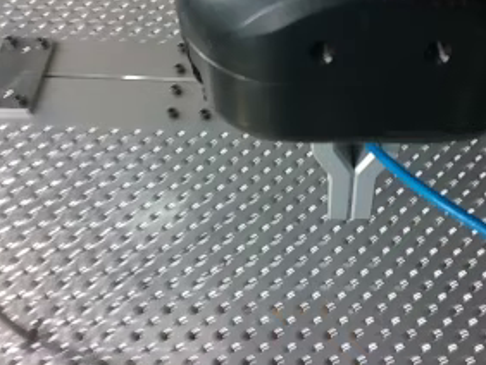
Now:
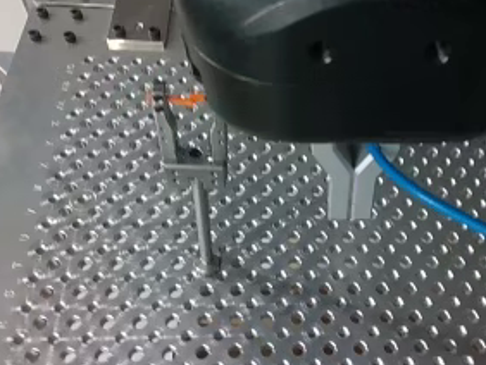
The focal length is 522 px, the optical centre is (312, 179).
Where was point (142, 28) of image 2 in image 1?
[10, 95]
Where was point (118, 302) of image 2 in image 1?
out of view
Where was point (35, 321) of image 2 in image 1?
out of view
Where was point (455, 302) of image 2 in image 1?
out of view
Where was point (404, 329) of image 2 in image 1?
out of view
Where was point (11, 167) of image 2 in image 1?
out of view
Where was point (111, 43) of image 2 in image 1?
out of view
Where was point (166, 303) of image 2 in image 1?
out of view
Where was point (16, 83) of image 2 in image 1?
out of view
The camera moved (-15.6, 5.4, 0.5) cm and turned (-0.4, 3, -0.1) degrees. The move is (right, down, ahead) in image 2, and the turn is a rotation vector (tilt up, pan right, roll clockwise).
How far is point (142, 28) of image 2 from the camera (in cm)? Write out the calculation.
In image 1: (10, 95)
Lens distortion: small
With the camera's turn undone = (10, 95) rotated by (0.4, -3, 0.1) degrees = (-28, 88)
Parallax in x = -28 - 142 = -170 px
Pixels from centre = -28 - 312 = -340 px
Depth = (focal length * move right - pixels from centre * move ahead) / parallax = (522 * (-15.6) - (-340) * 0.5) / (-170) = (-8143.2 - (-170)) / (-170) = -7973.2 / (-170) = 46.9 cm
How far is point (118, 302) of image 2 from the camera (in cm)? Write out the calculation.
In image 1: out of view, so can't triangulate
Depth ≈ 34.0 cm
